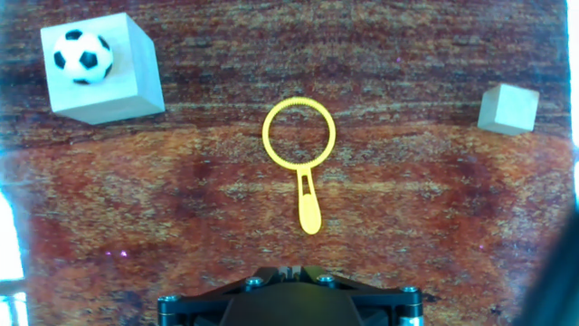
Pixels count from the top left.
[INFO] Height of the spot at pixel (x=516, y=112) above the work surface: 31 mm
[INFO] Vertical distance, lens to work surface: 335 mm
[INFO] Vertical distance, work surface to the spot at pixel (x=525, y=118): 31 mm
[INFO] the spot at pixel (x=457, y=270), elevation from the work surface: 0 mm
